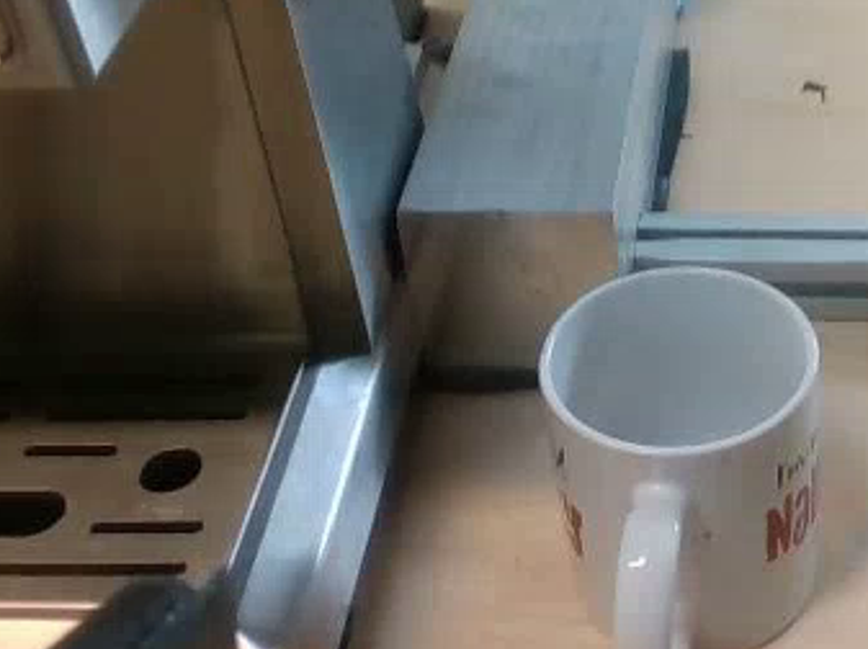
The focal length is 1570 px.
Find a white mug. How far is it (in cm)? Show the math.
Pixel: (678, 374)
Opposite edges: (564, 513), (815, 473)
Size in pixels = sqrt((815 - 564)^2 + (513 - 473)^2) = 254 px
Real size ≈ 7.5 cm
Distance = focal length * real size / size in pixels = 1570 * 7.5 / 254 = 46.4 cm
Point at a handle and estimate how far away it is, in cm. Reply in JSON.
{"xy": [650, 593], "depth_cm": 41.0}
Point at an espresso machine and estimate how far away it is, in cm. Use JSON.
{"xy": [112, 302], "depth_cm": 52.5}
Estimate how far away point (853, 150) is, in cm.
69.4
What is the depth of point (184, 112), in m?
0.475
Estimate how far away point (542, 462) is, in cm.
55.7
